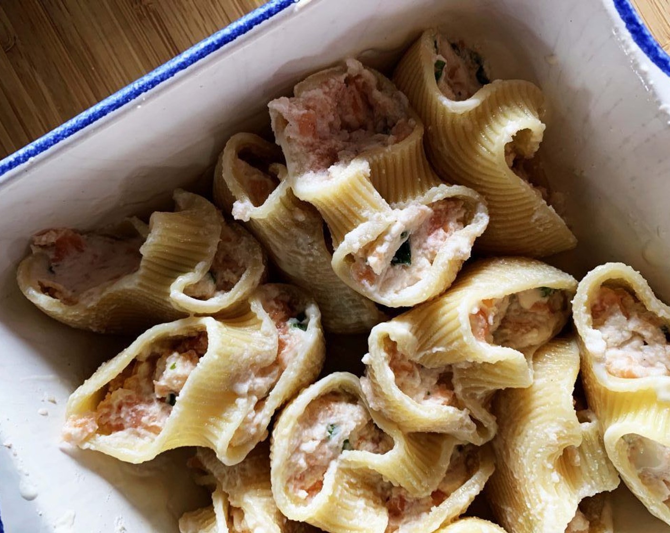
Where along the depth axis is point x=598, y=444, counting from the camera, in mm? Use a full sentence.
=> Along the camera's viewing axis, point x=598, y=444 is 237 mm out.
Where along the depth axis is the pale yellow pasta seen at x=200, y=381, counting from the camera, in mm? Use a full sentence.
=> Along the camera's viewing axis, the pale yellow pasta seen at x=200, y=381 is 231 mm out.
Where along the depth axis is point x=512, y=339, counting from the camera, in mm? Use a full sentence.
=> Along the camera's viewing axis, point x=512, y=339 is 244 mm out.
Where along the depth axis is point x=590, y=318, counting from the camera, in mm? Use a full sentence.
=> Along the camera's viewing axis, point x=590, y=318 is 236 mm out.
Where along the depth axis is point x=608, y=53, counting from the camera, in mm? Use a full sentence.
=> Along the camera's viewing axis, point x=608, y=53 is 227 mm out.
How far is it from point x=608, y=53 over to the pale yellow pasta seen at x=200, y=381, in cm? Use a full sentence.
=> The actual distance between point x=608, y=53 and the pale yellow pasta seen at x=200, y=381 is close to 11.3 cm.
